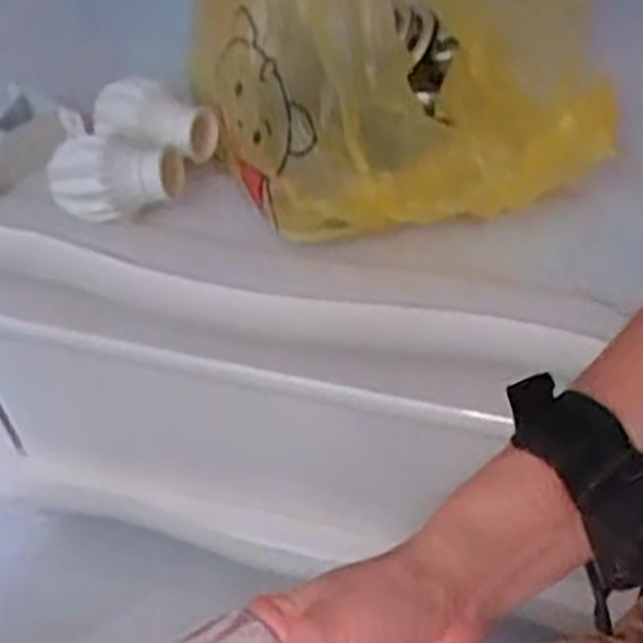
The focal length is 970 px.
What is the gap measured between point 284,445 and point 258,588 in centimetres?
27.0

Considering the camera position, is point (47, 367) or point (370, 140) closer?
point (370, 140)

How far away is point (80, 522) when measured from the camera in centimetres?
98.5

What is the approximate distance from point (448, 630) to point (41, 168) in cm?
47.9

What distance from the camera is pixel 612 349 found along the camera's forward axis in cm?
41.8

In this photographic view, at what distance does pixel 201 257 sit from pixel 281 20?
0.16m

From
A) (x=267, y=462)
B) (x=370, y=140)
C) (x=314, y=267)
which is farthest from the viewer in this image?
(x=267, y=462)

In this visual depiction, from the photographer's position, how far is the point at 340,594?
13.96 inches

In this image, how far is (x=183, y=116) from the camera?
0.71m

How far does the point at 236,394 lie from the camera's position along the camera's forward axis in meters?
0.79

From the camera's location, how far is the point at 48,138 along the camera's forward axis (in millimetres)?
740

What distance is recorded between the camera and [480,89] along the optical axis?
669 millimetres

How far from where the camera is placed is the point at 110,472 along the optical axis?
3.121ft

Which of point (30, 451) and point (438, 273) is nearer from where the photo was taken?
point (438, 273)

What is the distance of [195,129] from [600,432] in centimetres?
40.8

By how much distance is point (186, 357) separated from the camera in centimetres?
77.7

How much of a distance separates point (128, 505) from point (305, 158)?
499 mm

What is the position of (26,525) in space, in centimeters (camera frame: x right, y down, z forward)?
(-29.8, 20.7, 99.4)

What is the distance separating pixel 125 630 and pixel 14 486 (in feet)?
0.60

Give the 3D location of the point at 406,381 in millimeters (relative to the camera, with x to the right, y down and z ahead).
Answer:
(61, 43, 685)

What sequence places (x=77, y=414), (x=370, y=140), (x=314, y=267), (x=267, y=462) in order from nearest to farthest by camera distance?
(x=370, y=140), (x=314, y=267), (x=267, y=462), (x=77, y=414)

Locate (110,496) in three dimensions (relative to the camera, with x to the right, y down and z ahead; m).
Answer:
(-0.209, 0.175, 0.969)

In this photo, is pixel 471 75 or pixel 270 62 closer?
pixel 270 62
